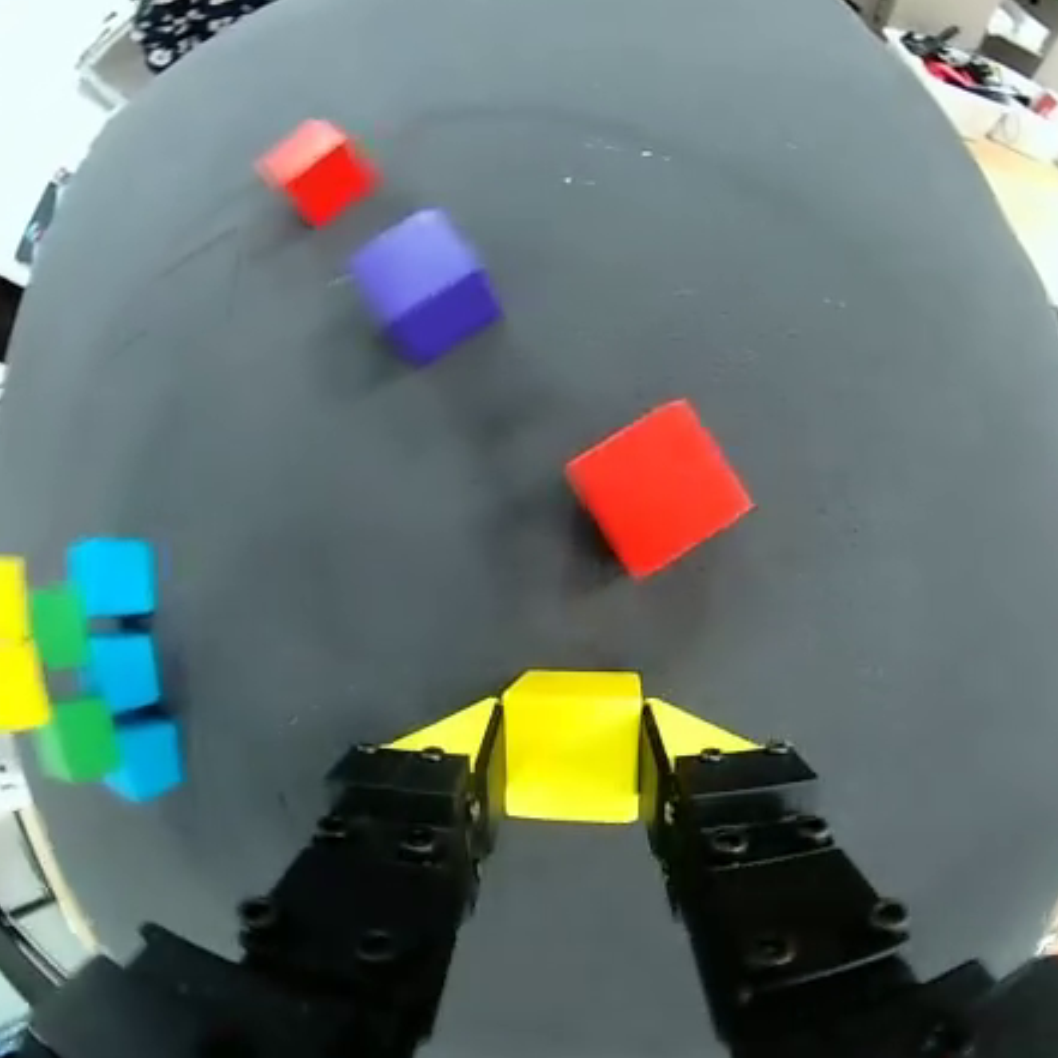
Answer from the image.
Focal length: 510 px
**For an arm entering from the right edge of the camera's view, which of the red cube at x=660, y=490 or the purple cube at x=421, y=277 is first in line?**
the red cube

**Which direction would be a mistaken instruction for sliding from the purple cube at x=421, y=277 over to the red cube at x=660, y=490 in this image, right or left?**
left

